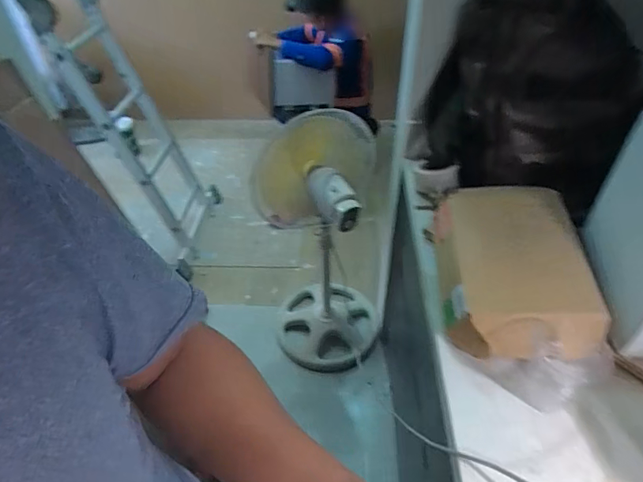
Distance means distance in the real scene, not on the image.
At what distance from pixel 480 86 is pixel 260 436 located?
0.835m

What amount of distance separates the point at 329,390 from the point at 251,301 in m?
0.513

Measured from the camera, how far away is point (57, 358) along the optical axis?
194 millimetres

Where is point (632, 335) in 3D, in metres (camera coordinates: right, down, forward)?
(0.469, 0.143, 0.647)

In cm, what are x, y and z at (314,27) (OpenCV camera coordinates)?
(-3.4, -103.6, 208.5)

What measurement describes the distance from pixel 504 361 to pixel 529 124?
463 mm

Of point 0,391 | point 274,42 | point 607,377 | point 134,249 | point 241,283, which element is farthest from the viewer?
point 274,42

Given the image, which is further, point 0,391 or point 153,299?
point 153,299

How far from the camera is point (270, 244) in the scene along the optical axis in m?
2.187

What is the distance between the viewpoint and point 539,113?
82.7 cm

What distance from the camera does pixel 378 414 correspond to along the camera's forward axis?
1.535 meters

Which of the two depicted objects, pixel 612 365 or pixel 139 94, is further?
pixel 139 94

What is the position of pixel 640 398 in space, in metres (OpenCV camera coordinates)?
(0.467, 0.230, 0.627)

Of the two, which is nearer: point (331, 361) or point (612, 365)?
point (612, 365)

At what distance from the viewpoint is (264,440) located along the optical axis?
0.357 metres

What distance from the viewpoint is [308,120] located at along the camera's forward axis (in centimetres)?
134.0

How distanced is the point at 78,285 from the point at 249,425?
8.18 inches

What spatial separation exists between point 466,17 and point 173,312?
889 mm

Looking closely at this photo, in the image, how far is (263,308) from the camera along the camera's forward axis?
1.842 meters

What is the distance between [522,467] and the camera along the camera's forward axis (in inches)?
22.63

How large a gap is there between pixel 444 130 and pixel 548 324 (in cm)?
54.5

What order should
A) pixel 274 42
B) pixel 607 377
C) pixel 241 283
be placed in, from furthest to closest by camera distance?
pixel 274 42 > pixel 241 283 > pixel 607 377

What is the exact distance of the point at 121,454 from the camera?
9.29 inches
